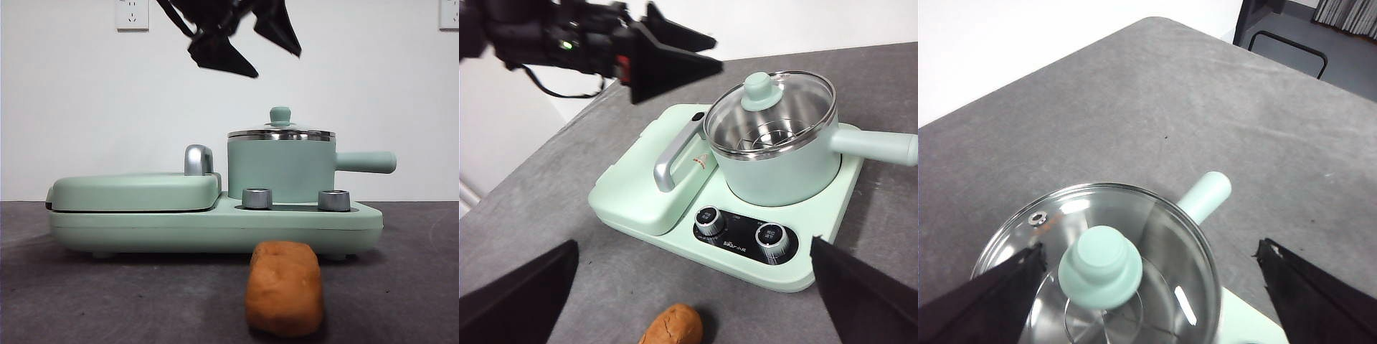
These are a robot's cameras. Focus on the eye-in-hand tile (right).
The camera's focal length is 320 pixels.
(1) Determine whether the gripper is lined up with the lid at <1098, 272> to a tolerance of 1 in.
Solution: no
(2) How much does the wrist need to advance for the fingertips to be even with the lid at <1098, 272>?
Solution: 4.0 cm
